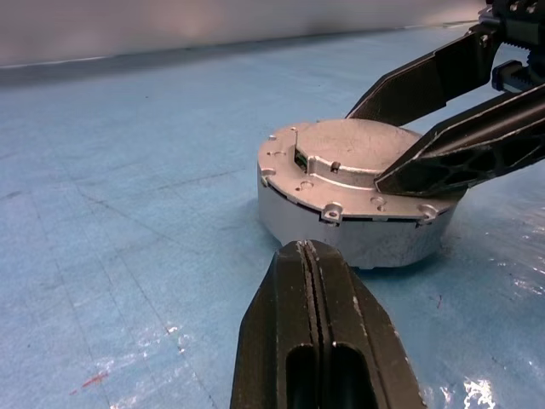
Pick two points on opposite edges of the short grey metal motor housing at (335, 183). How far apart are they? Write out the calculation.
Real size ~ 8.2 cm
Edges: (258, 160), (450, 219)
Apparent size = sqrt((450 - 258)**2 + (219 - 160)**2) = 201 px
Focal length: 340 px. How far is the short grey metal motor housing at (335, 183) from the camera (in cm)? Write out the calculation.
Distance = focal length * real size / apparent size = 340 * 8.2 / 201 = 13.9 cm
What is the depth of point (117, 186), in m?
0.210
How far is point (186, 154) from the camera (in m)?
0.242
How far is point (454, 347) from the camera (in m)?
0.120
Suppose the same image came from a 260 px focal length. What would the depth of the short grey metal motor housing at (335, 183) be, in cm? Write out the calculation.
Distance = focal length * real size / apparent size = 260 * 8.2 / 201 = 10.6 cm
